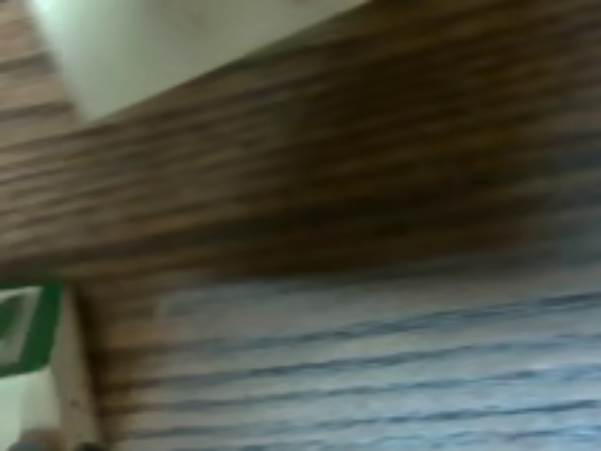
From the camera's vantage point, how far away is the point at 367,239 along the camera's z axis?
0.370 feet

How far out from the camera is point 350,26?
0.344 ft

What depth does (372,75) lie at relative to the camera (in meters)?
0.106

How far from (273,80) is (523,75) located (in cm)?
2.6

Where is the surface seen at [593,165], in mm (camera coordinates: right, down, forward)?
(29, -7, 107)

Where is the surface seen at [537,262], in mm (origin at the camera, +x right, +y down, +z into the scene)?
(25, 4, 111)

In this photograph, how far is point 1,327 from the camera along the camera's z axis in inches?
4.28

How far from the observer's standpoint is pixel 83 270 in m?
0.119

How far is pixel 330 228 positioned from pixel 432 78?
2.1cm

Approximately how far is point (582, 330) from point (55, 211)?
0.063 meters

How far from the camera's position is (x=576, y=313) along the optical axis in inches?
4.44

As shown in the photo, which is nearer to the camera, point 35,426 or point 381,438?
point 35,426

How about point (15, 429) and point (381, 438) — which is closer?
point (15, 429)

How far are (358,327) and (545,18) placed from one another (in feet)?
0.133

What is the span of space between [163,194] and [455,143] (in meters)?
0.034

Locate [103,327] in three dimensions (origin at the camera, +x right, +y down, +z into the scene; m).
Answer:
(-0.026, 0.014, 0.121)

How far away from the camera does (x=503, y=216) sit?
0.360 ft

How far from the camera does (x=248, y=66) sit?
108 millimetres

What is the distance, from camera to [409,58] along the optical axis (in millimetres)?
105
